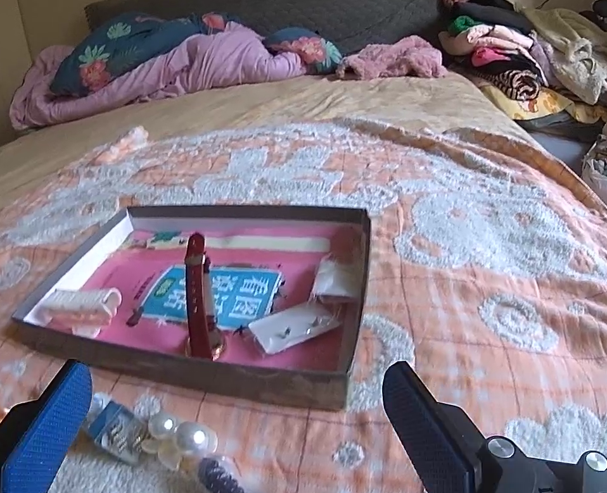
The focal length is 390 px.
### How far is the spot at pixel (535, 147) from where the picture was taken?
~59.9 cm

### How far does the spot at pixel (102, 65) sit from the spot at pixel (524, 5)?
~220.8 cm

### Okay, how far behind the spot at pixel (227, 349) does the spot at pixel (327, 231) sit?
~12.8 cm

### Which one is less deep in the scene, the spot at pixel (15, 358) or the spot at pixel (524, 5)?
the spot at pixel (15, 358)

